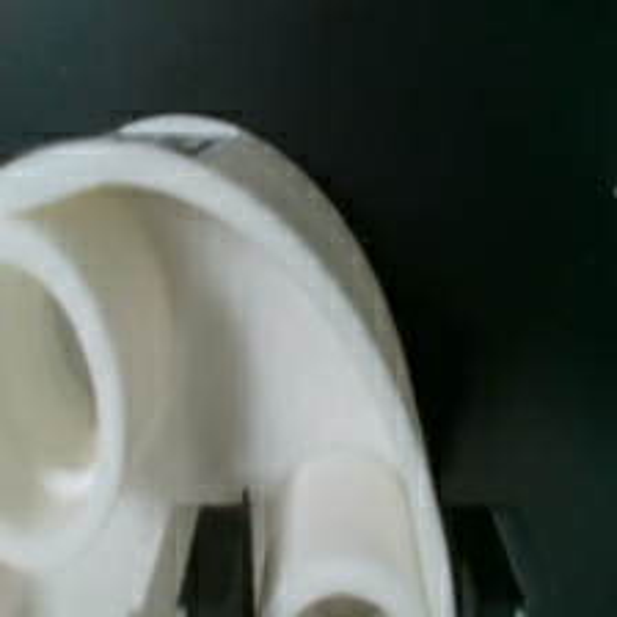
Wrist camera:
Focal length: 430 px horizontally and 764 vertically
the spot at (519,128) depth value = 82 millimetres
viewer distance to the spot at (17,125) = 88 millimetres
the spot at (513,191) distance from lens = 84 millimetres
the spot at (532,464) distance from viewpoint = 94 millimetres
